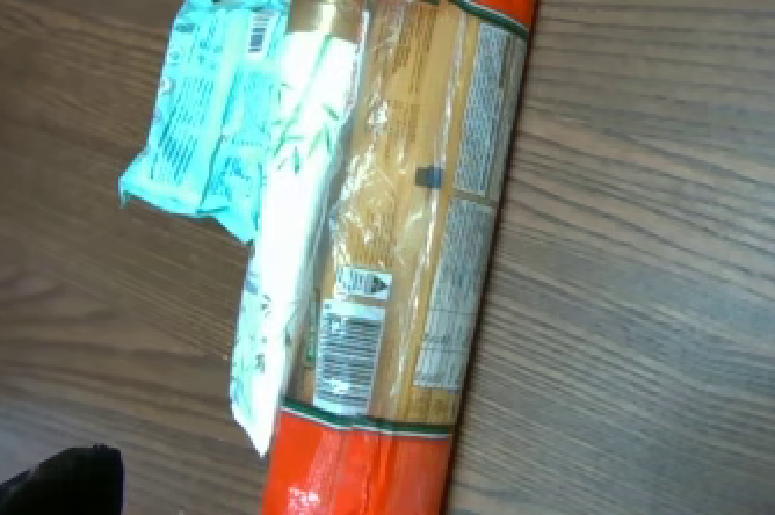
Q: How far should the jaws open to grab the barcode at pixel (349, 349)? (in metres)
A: Around 0.023 m across.
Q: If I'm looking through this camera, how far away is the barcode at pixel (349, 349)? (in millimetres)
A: 306 mm or so.
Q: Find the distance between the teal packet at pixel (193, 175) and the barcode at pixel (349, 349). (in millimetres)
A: They're about 139 mm apart.
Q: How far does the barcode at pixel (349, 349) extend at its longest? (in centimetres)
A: About 4.4 cm, I think.
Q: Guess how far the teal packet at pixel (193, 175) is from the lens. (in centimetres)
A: It's 38.0 cm away.
